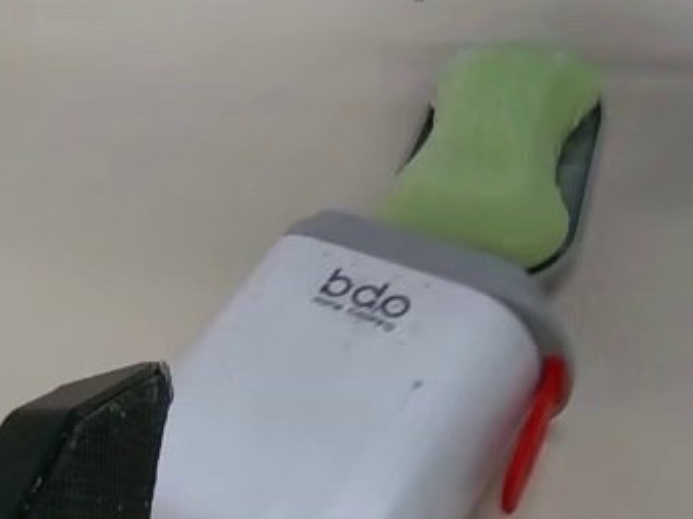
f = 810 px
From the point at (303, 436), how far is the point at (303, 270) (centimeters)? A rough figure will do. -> 4 centimeters
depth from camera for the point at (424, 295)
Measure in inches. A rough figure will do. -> 6 inches
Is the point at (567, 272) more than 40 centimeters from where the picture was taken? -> no
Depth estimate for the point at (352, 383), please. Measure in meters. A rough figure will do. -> 0.15 meters
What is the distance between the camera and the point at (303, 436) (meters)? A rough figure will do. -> 0.14 meters
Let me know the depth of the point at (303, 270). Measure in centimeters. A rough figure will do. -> 17 centimeters
